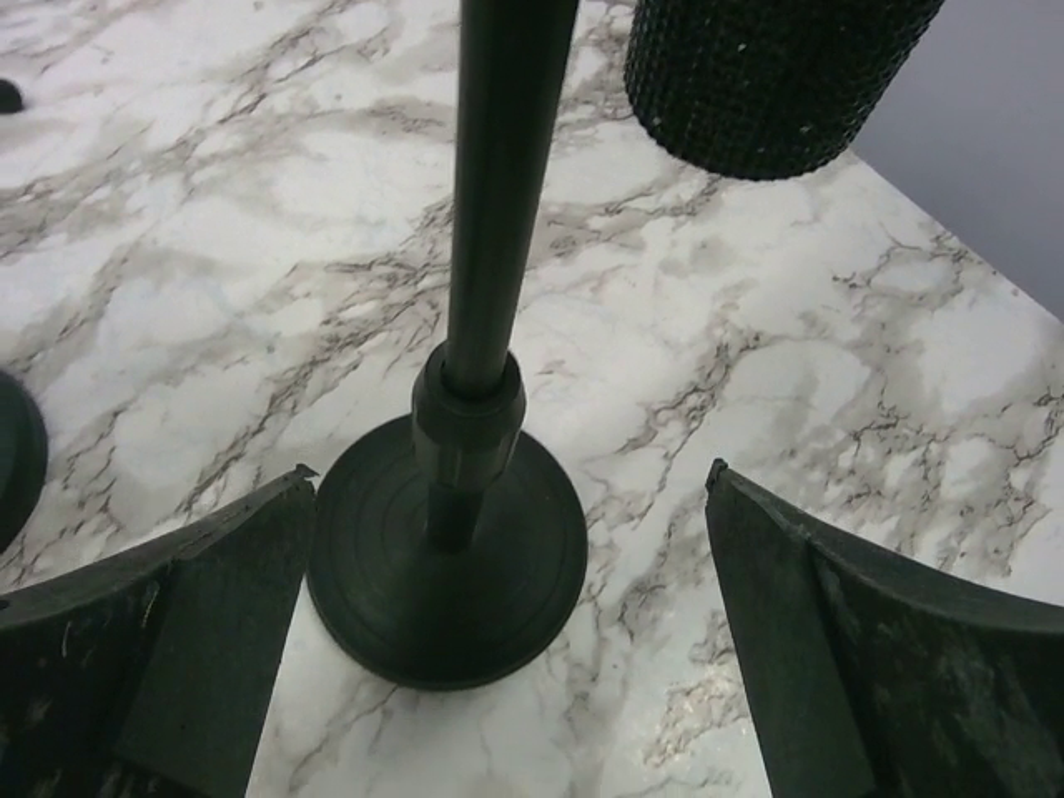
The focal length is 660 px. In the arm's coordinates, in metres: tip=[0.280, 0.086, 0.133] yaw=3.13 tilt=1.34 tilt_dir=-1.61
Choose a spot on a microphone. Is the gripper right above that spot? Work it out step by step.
Microphone: pixel (752, 90)
Where the gripper would land: (489, 585)
Offset right in the picture ≈ 0.024 m
Offset up in the picture ≈ 0.022 m
Picture right, in the arm's axes = (cos(yaw), sin(yaw)) = (cos(3.13), sin(3.13)) = (-1.000, 0.012)
Picture up, in the arm's axes = (-sin(yaw), cos(yaw)) = (-0.012, -1.000)
Move = offset right × picture right + offset up × picture up = 0.024 × (-1.000, 0.012) + 0.022 × (-0.012, -1.000) = (-0.024, -0.022) m
Goal = tip + move = (0.280, 0.086) + (-0.024, -0.022) = (0.256, 0.064) m
Distance to move = √((-0.024)² + (-0.022)²) = 0.033 m
Lined up (within 0.02 m)? 0.033 ≥ 0.02, so no
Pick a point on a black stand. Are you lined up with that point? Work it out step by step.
Black stand: pixel (449, 557)
Where the gripper would land: (489, 585)
Offset right in the picture ≈ -0.015 m
Offset up in the picture ≈ 0.010 m
Picture right, in the arm's axes = (cos(yaw), sin(yaw)) = (cos(3.13), sin(3.13)) = (-1.000, 0.012)
Picture up, in the arm's axes = (-sin(yaw), cos(yaw)) = (-0.012, -1.000)
Move = offset right × picture right + offset up × picture up = -0.015 × (-1.000, 0.012) + 0.010 × (-0.012, -1.000) = (0.015, -0.010) m
Goal = tip + move = (0.280, 0.086) + (0.015, -0.010) = (0.295, 0.076) m
Distance to move = √(0.015² + (-0.010)²) = 0.018 m
Lined up (within 0.02 m)? 0.018 < 0.02, so yes
